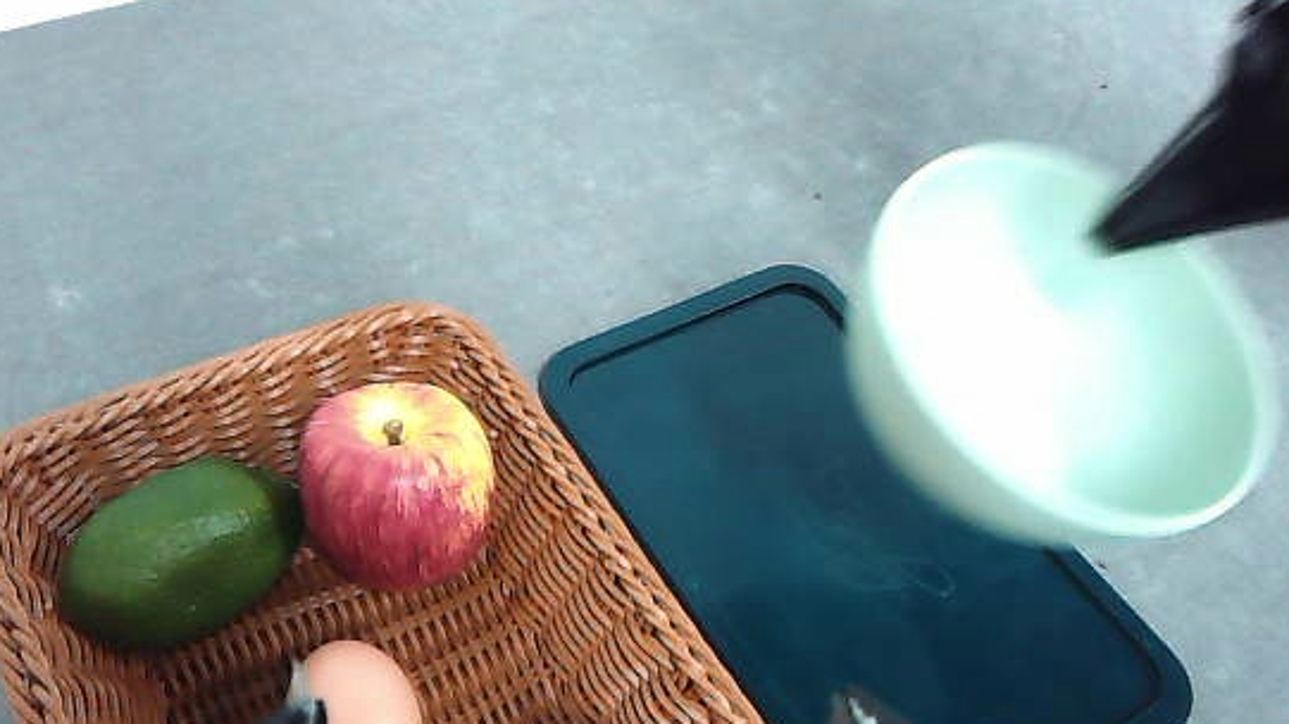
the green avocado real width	54 millimetres
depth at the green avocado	362 millimetres
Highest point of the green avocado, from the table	68 millimetres
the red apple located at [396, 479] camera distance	365 millimetres
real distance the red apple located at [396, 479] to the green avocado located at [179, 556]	76 millimetres
